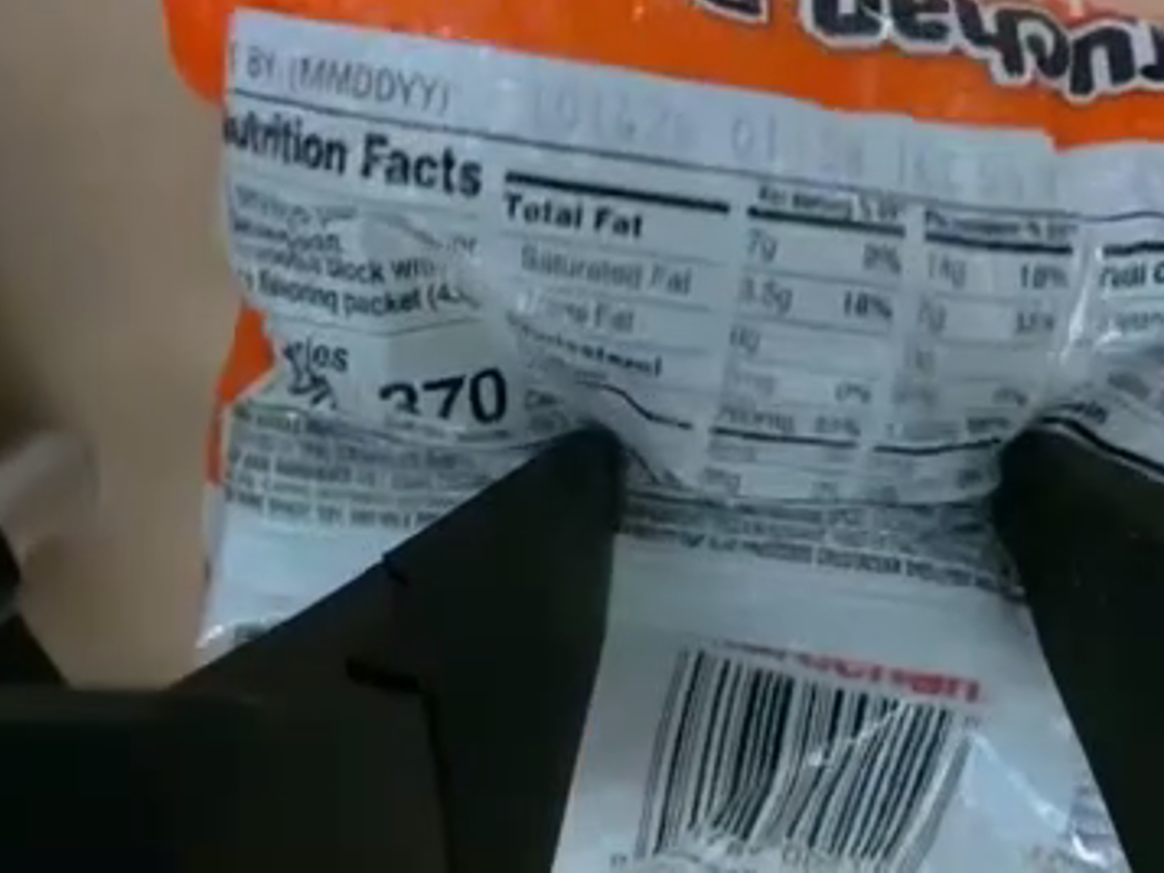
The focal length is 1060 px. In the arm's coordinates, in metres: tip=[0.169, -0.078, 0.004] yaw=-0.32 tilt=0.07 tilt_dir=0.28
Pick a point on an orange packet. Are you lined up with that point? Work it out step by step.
Orange packet: pixel (872, 320)
Spot straight below the gripper: (812, 480)
Gap right in the picture ≈ 0.004 m
Gap up in the picture ≈ 0.021 m
Picture right, in the arm's axes = (cos(yaw), sin(yaw)) = (cos(-0.32), sin(-0.32)) = (0.949, -0.315)
Picture up, in the arm's axes = (-sin(yaw), cos(yaw)) = (0.315, 0.949)
Move = gap right × picture right + gap up × picture up = 0.004 × (0.949, -0.315) + 0.021 × (0.315, 0.949) = (0.010, 0.019) m
New position = tip + move = (0.169, -0.078) + (0.010, 0.019) = (0.179, -0.059) m
Length of the move = √(0.010² + 0.019²) = 0.021 m
Lined up (within 0.02 m)? 0.021 ≥ 0.02, so no
